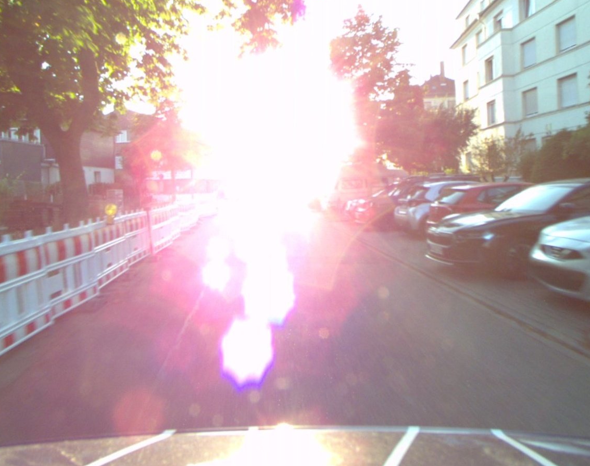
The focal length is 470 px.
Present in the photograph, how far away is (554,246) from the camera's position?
6.07 meters

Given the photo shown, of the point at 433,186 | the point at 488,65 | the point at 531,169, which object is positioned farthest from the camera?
the point at 488,65

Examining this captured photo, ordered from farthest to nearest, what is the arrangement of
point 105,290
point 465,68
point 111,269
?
point 465,68, point 111,269, point 105,290

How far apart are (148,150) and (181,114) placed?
2901mm

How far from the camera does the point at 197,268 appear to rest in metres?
9.93

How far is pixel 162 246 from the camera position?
38.0 feet

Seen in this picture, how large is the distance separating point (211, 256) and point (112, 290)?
377cm

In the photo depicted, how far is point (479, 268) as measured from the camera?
24.4 ft

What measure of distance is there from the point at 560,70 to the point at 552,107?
2054mm

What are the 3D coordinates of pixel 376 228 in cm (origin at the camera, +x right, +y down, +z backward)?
(248, -20, -1540)

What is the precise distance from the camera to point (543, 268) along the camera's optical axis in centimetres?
607

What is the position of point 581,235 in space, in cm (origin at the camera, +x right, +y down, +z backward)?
(348, 0, -622)

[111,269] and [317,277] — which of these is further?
[317,277]

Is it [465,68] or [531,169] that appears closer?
[531,169]

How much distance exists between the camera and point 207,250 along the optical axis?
1261 centimetres

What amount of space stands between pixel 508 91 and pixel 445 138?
16.7 ft

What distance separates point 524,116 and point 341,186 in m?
15.2

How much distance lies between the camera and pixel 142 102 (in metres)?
13.0

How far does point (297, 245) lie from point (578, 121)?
782 inches

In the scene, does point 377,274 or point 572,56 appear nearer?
point 377,274

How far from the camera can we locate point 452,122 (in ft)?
101

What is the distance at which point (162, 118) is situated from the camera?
25823 mm

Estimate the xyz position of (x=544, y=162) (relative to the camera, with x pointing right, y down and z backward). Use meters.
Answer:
(9.24, -2.71, -18.54)
